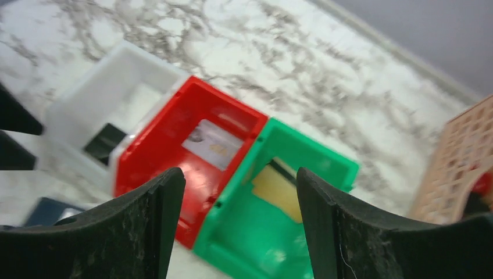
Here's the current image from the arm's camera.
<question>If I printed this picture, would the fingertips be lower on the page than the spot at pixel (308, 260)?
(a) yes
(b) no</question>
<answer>b</answer>
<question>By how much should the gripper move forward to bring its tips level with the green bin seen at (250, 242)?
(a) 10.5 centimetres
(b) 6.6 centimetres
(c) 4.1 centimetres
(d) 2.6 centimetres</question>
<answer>d</answer>
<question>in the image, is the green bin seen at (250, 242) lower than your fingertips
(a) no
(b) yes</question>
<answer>b</answer>
